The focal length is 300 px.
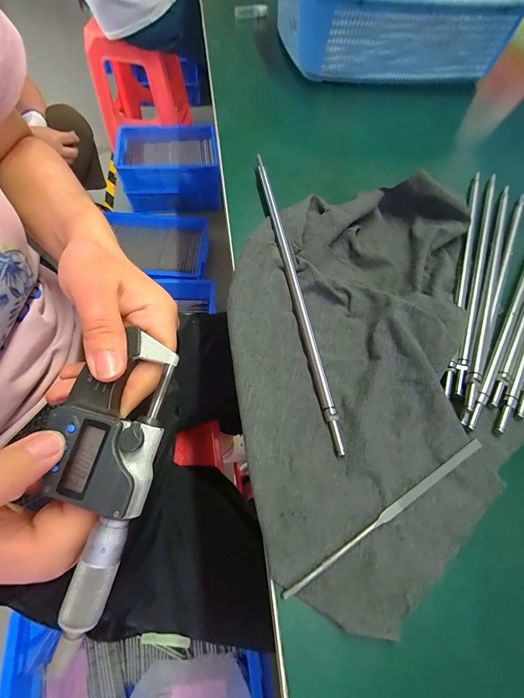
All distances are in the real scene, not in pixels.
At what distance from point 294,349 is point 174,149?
1.26 meters

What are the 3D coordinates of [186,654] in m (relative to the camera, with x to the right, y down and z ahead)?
(-0.140, 0.570, 0.553)

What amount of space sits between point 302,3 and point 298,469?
483mm

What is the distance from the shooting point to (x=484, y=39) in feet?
1.22

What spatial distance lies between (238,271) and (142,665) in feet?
2.52

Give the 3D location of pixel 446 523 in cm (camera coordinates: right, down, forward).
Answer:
(9.9, 9.4, 15.9)

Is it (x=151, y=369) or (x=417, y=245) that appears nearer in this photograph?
(x=151, y=369)

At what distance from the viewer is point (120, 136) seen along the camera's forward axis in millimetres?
1113

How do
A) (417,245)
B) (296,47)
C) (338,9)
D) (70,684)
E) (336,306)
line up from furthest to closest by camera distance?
1. (70,684)
2. (296,47)
3. (338,9)
4. (417,245)
5. (336,306)

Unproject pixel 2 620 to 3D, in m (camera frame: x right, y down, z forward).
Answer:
(-1.150, 1.207, 1.316)

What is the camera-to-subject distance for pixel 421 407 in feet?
0.59

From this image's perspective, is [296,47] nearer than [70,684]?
Yes

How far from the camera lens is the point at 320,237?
9.40 inches

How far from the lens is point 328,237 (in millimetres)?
240

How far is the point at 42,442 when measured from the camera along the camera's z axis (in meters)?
0.14

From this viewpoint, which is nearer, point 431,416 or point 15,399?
point 431,416

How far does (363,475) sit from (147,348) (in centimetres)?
14.1

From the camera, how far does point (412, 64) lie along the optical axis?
37.8 centimetres

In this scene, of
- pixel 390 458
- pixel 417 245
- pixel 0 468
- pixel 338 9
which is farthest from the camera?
pixel 338 9

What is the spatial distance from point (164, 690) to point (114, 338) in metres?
0.70

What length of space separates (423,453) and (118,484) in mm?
167

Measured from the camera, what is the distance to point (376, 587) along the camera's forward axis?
0.473ft

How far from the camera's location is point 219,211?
1.09m
